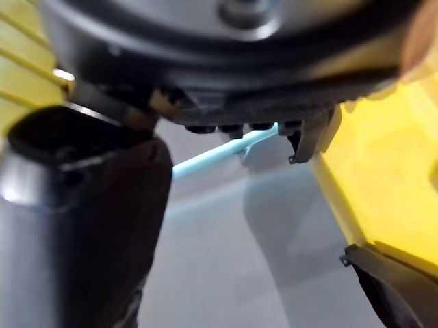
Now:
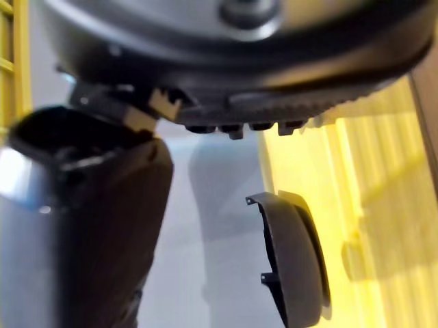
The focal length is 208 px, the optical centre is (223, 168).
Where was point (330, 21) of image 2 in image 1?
on the gripper
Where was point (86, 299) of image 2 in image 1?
on the gripper
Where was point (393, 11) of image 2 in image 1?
on the gripper
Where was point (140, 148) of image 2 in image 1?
on the gripper
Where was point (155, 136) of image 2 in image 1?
on the gripper
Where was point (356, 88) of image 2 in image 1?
on the gripper
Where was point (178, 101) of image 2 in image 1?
on the gripper
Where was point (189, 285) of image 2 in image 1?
out of view
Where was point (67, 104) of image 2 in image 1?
on the gripper
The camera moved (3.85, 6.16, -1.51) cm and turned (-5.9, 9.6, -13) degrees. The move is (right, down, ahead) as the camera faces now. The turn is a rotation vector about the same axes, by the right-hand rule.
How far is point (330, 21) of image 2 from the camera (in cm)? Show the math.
In image 1: it moves with the camera, so can't triangulate
Depth ≈ 4.2 cm
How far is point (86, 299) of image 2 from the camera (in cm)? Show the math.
In image 1: it moves with the camera, so can't triangulate
Depth ≈ 4.9 cm
